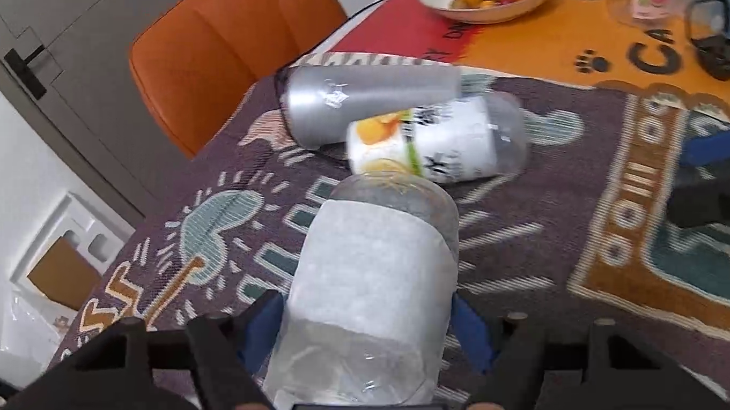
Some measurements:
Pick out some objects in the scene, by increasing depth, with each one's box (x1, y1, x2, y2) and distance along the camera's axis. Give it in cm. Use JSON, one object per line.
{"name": "clear plastic bottle", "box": [346, 92, 528, 185], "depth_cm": 26.2}
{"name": "brown cardboard piece", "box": [28, 237, 100, 311], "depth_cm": 121.3}

